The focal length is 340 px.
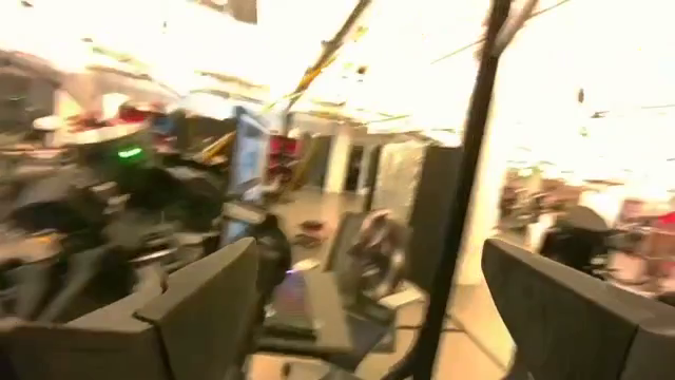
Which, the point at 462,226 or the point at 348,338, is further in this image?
the point at 348,338

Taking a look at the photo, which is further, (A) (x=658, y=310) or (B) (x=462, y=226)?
(B) (x=462, y=226)

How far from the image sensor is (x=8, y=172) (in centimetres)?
336.0

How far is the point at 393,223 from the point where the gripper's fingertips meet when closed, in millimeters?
1901

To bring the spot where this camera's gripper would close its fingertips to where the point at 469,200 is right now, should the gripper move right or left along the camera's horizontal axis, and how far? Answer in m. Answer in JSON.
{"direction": "right", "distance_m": 0.203}

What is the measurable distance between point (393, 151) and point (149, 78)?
10.641 feet

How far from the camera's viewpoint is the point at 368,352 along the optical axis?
1.680m

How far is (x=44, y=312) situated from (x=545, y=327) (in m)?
0.348

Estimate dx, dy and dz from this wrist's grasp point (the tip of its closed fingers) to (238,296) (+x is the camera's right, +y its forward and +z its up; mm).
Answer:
(-37, -19, -8)

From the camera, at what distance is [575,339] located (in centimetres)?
7.1

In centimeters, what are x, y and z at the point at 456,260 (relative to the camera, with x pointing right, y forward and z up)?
(19.5, 57.4, -11.3)

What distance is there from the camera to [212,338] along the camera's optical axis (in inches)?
3.05

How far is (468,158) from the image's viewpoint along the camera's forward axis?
1.858ft

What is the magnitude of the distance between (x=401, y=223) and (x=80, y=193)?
1.826 m

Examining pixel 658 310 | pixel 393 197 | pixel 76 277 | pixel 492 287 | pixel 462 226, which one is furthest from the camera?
pixel 393 197

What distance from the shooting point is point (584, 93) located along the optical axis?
4.084 m

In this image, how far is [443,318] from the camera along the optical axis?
0.614m

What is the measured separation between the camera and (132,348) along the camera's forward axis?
0.172 ft

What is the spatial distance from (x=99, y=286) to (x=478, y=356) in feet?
10.028

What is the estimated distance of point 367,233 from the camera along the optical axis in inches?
77.07

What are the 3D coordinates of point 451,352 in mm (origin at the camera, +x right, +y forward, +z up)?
(898, 2738, -1280)

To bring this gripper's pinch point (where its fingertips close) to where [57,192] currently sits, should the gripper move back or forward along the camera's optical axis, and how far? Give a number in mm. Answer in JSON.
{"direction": "forward", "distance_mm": 181}

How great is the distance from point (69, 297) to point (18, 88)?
5.066 metres

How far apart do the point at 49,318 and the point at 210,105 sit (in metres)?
4.730

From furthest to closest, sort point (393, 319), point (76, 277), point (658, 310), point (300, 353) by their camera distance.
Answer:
1. point (393, 319)
2. point (300, 353)
3. point (76, 277)
4. point (658, 310)

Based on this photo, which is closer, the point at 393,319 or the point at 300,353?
the point at 300,353

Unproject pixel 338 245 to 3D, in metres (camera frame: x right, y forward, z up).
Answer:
(-0.015, 2.107, -0.321)
